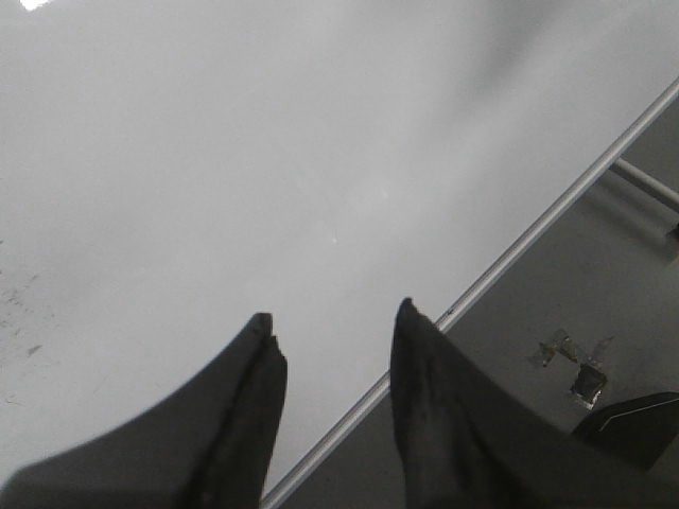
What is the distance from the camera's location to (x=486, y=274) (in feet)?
1.518

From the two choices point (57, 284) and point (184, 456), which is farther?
point (57, 284)

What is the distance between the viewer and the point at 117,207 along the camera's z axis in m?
0.288

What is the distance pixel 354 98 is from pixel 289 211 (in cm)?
8.6

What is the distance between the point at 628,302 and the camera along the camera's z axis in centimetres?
112.0

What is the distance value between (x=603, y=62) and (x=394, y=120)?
218 mm

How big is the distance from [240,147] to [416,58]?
138mm

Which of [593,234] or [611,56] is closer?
[611,56]

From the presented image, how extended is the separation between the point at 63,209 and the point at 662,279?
1206mm

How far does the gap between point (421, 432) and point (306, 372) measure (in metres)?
0.304

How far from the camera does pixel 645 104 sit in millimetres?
501

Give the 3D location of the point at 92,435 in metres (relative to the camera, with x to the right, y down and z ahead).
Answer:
(-0.151, 0.125, 0.320)

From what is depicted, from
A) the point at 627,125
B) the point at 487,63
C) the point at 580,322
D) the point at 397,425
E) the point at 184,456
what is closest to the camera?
the point at 184,456

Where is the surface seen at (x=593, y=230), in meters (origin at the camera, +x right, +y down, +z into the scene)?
(0.580, -0.001, 1.200)

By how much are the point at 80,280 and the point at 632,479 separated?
28.8 cm

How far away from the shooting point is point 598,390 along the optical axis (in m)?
1.053

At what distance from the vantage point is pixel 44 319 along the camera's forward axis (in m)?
0.286

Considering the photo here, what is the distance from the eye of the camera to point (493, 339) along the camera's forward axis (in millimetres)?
1123

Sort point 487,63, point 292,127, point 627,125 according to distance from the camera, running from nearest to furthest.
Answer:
point 292,127 → point 487,63 → point 627,125

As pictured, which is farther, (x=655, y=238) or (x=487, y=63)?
(x=655, y=238)

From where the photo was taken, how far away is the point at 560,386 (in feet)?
3.503

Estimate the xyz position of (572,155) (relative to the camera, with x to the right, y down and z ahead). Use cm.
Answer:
(20.8, -6.8, 47.1)

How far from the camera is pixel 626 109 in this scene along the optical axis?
489 mm
